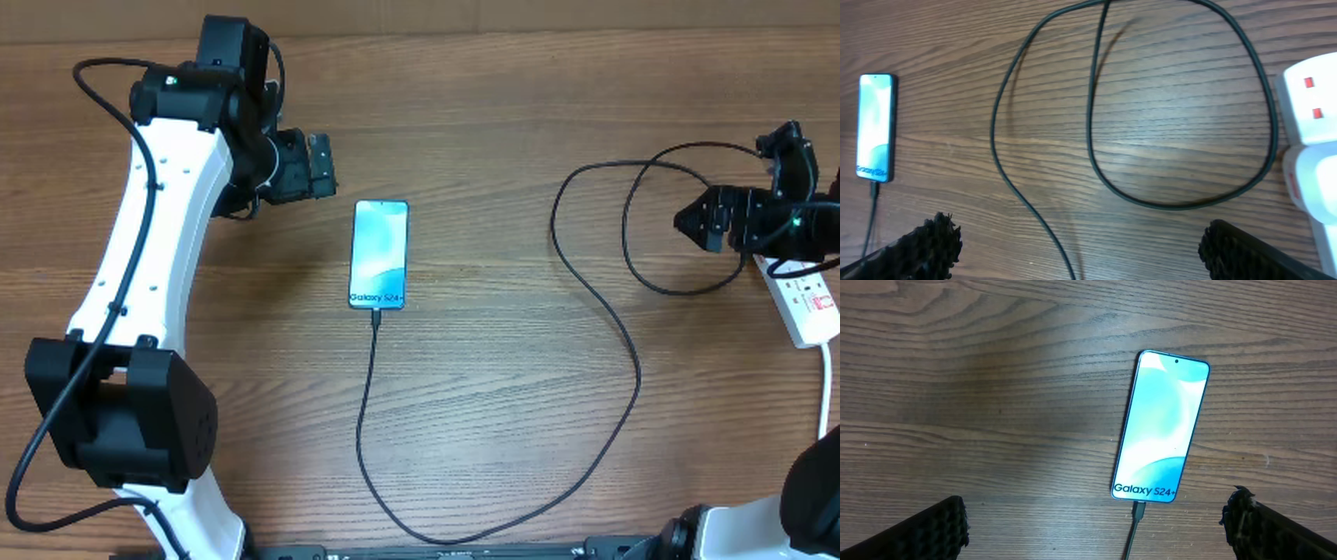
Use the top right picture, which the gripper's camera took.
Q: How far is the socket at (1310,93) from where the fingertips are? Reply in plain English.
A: Straight-line range from the fingertips to the socket at (1310,93): 19 centimetres.
